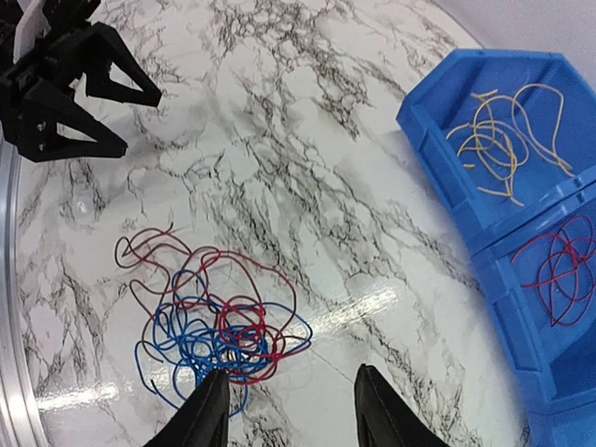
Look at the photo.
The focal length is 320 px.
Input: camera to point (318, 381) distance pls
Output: I'd estimate 22.7 cm.
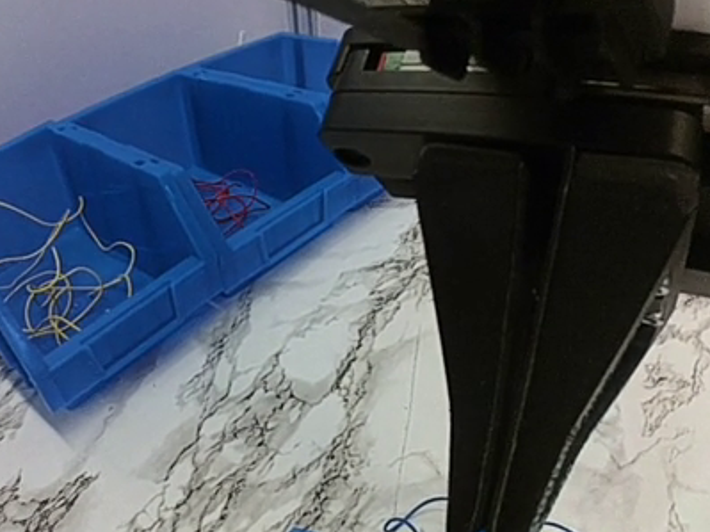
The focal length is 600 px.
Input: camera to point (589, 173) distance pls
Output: I'd estimate 8.6 cm.
